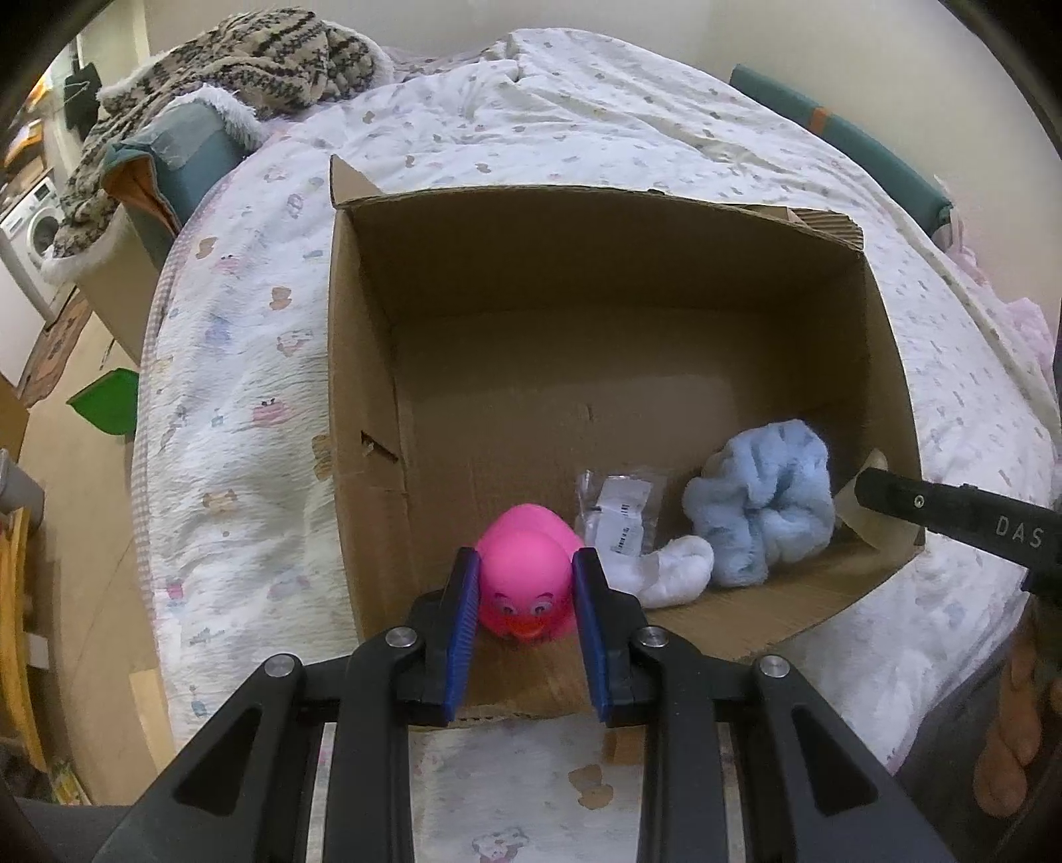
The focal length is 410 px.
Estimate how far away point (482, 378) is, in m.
0.223
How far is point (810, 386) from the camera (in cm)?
23.5
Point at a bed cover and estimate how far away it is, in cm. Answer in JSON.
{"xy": [237, 544], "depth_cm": 19.4}
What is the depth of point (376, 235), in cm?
13.8
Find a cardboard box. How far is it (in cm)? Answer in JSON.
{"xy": [514, 340], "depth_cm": 22.8}
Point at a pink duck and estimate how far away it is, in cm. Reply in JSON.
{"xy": [525, 552], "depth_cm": 11.0}
